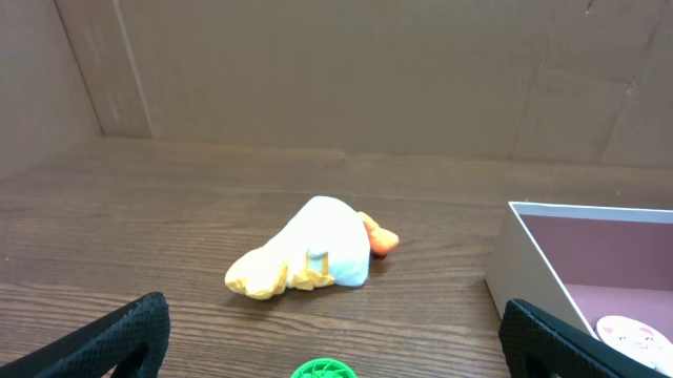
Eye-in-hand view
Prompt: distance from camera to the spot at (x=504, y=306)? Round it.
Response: 0.29 metres

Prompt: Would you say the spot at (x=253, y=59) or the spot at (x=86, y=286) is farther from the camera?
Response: The spot at (x=253, y=59)

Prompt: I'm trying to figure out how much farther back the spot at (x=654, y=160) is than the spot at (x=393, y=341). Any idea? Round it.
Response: 0.29 metres

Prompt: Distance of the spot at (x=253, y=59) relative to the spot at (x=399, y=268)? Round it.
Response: 0.41 metres

